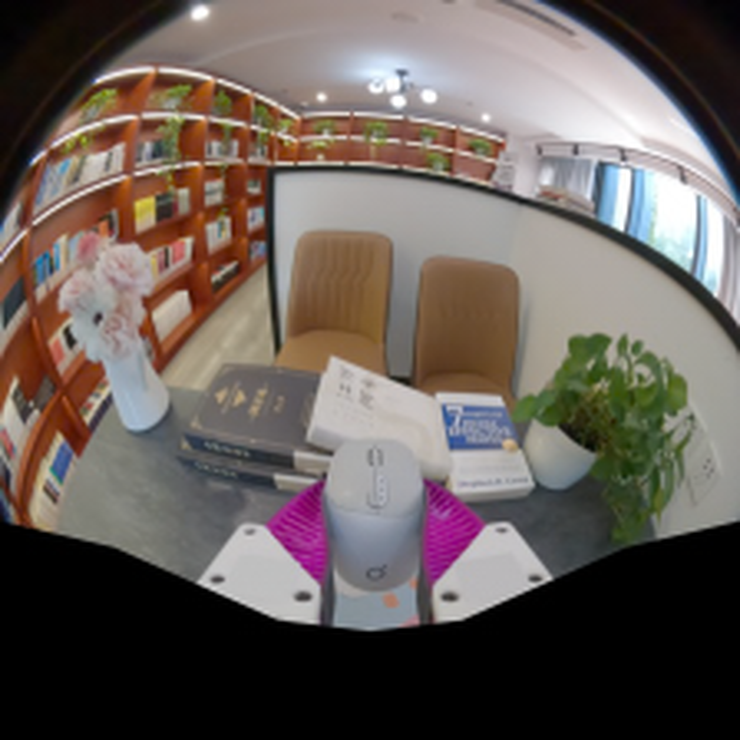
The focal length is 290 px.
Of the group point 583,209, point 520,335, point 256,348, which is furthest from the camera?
point 256,348

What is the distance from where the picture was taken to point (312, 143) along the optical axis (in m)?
3.275

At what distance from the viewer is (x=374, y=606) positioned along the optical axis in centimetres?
25.5

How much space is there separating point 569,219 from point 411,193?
65.4cm

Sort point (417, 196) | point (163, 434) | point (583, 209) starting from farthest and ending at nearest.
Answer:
point (417, 196), point (583, 209), point (163, 434)

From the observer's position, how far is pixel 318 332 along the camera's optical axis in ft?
4.033

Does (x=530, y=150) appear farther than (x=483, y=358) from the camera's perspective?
Yes

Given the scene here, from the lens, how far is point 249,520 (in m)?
0.332

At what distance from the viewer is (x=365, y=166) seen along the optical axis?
0.979 m

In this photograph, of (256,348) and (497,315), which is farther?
(256,348)

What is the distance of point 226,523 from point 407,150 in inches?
181.18

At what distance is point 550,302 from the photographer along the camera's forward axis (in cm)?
88.2

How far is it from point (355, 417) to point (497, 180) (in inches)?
51.22

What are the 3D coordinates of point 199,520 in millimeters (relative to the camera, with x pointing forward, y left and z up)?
(312, 242, -214)

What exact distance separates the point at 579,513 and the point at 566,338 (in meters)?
0.632

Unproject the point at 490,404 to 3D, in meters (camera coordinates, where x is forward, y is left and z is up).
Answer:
(0.508, -0.225, -0.067)

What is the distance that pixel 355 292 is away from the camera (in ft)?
3.878

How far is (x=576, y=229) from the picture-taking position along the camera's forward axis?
0.661m

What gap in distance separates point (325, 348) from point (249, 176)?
282.1 cm

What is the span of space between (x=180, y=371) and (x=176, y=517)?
68.67 inches

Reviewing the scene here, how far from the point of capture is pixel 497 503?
37.8cm

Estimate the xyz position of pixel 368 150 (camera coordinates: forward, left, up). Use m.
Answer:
(3.342, 0.036, 3.220)

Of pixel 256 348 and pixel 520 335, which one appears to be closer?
pixel 520 335
